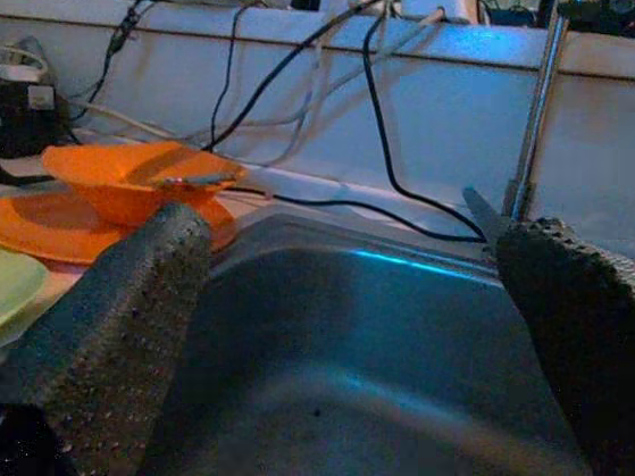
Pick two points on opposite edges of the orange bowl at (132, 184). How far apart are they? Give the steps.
Actual span ≈ 14.4 cm
Edges: (70, 186), (235, 181)
Span in the image = sqrt((235 - 70)^2 + (186 - 181)^2) = 165 px
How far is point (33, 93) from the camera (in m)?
0.657
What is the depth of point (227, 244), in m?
0.430
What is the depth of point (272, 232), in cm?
48.9
